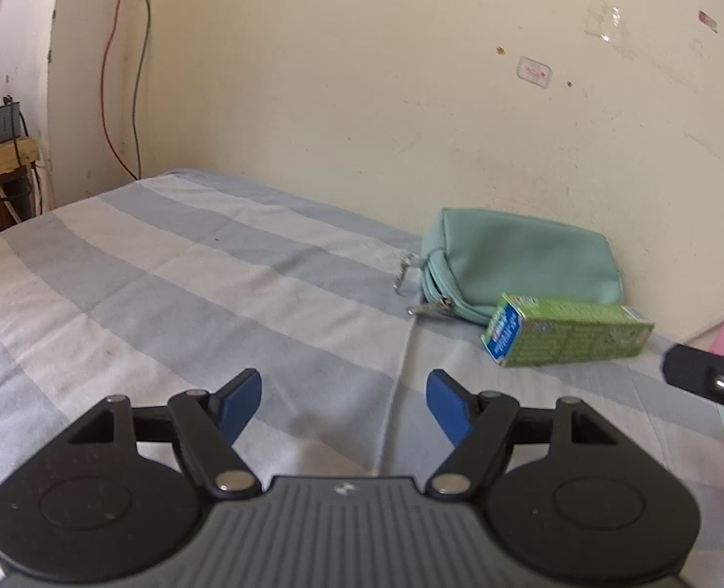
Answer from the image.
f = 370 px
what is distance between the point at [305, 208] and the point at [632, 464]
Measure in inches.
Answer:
Looks like 15.2 in.
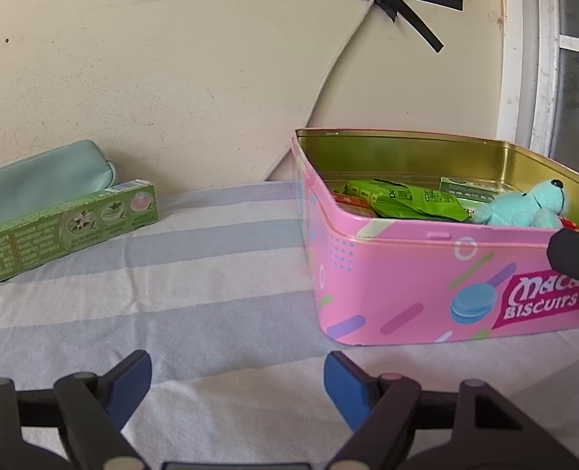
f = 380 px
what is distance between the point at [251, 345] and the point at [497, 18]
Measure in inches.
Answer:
Looks like 25.3 in.
